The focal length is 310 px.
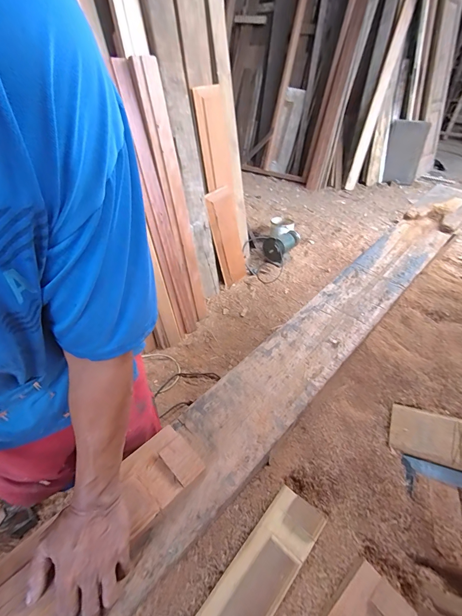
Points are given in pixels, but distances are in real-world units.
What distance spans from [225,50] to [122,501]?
181.1 cm

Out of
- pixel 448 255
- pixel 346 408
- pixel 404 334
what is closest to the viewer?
pixel 346 408

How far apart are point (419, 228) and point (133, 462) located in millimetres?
1257

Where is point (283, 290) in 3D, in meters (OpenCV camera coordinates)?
(0.339, -0.115, 1.992)

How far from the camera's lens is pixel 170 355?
5.099 ft

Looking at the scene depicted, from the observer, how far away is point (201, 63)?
1402mm

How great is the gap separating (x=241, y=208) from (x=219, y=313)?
714mm

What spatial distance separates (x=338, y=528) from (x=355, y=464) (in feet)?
0.433

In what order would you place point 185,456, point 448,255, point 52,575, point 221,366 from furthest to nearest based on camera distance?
point 448,255 → point 221,366 → point 185,456 → point 52,575

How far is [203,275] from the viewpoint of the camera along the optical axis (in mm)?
1792

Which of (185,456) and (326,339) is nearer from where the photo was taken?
(185,456)

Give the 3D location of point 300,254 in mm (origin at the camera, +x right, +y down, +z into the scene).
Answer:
(526, -405, 2358)

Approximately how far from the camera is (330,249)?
7.898 feet

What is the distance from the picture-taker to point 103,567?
0.395m

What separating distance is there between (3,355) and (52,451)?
13.05 inches

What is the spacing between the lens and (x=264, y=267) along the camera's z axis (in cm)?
218.9

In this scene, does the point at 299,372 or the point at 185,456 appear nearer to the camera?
the point at 185,456

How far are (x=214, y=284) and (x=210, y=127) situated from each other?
826 mm

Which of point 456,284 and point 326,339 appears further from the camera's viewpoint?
point 456,284

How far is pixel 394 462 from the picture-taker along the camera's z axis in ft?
2.177

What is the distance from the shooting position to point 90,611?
0.392 meters

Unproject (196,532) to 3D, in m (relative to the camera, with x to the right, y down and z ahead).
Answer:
(-0.055, 0.356, 0.492)

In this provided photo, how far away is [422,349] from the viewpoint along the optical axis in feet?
2.662
